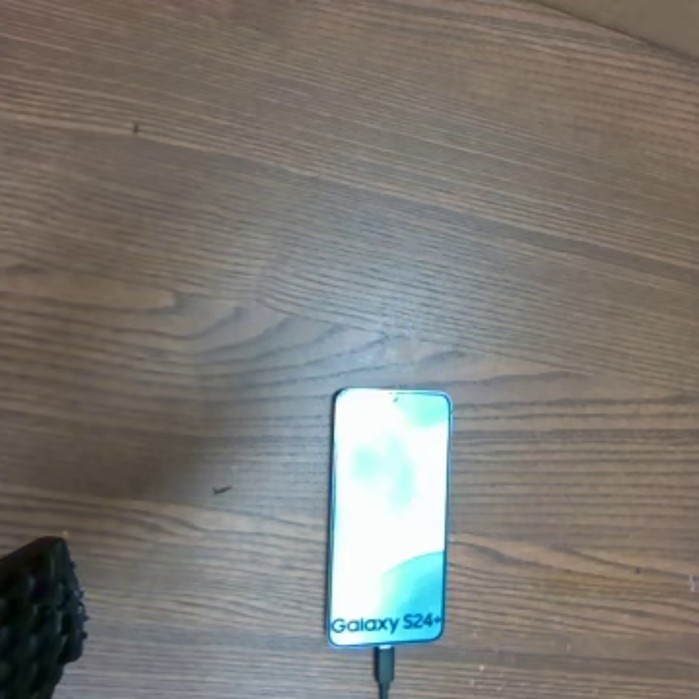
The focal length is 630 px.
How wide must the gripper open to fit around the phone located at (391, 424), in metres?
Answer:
The phone located at (391, 424): about 0.074 metres.
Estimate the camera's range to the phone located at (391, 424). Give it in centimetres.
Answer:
Estimated at 39.2 centimetres.
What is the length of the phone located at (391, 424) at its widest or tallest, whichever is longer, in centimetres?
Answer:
That's around 15.5 centimetres.
